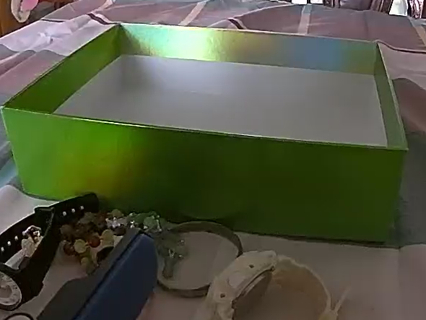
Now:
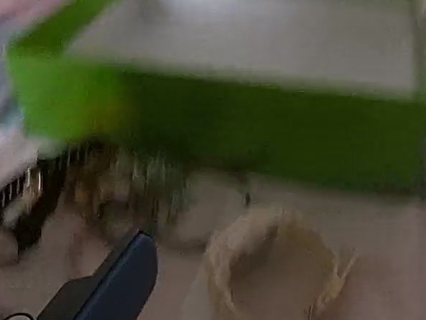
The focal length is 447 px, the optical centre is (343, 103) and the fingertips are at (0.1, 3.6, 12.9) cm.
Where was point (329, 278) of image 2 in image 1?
[323, 312]
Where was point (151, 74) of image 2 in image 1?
[141, 130]
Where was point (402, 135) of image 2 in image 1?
[377, 188]
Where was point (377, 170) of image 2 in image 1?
[357, 218]
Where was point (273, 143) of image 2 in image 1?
[258, 197]
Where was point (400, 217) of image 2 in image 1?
[380, 262]
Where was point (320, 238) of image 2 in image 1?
[313, 275]
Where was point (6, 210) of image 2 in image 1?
[7, 259]
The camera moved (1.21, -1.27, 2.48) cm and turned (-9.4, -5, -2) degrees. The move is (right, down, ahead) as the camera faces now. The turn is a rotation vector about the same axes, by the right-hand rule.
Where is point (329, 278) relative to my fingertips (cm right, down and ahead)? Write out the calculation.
In image 1: (323, 312)
Lens distortion: too large to triangulate
Depth by eye: about 20.2 cm
Right of the camera: about -0.7 cm
Down from the camera: about 8.4 cm
Offset = (right, down, depth) - fingertips = (-0.7, 8.4, 20.2) - (0.1, 3.6, 12.9) = (-0.8, 4.8, 7.3) cm
If I closed now, would that point be between the fingertips? no
